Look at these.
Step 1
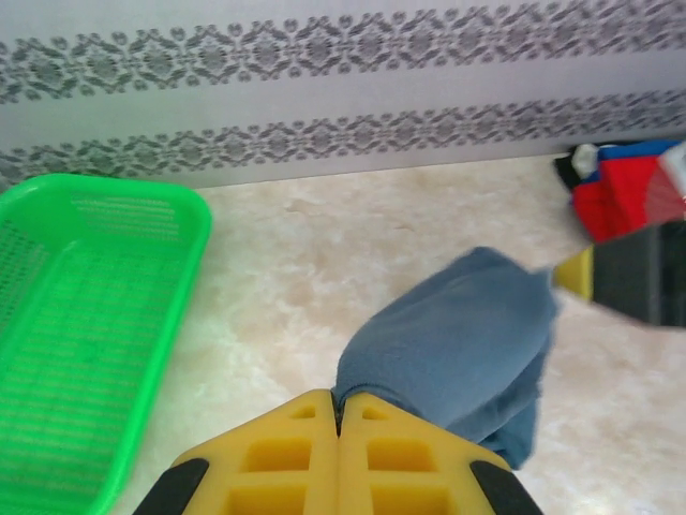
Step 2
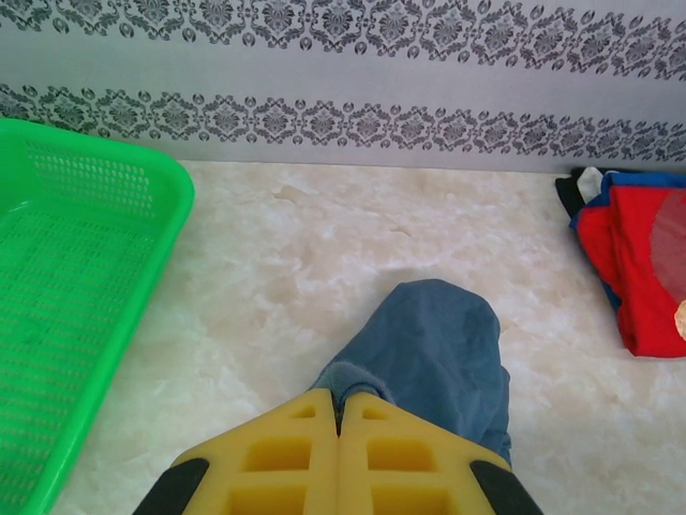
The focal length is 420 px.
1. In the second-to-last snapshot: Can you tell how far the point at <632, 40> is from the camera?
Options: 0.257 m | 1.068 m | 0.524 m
0.524 m
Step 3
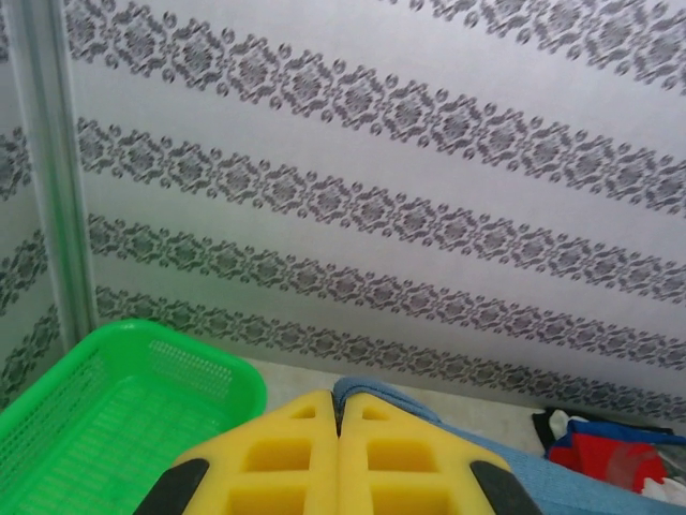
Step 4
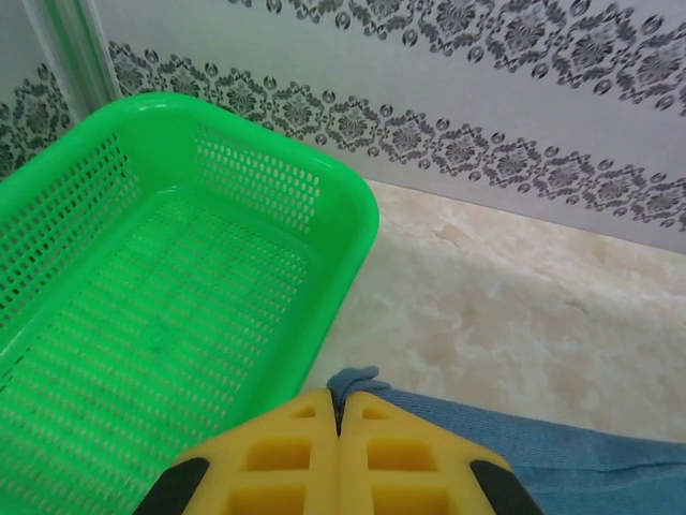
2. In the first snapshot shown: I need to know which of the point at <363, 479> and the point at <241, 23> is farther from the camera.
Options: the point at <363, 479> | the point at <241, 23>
the point at <241, 23>
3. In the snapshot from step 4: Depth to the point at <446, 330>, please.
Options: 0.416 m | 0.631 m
0.416 m
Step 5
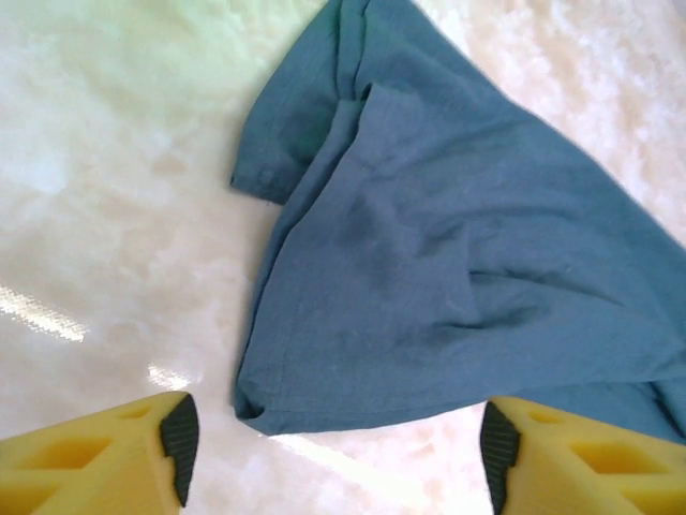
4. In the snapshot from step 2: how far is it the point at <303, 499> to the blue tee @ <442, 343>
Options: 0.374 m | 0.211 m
0.374 m
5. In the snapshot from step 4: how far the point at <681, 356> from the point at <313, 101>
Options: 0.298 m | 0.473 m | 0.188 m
0.473 m
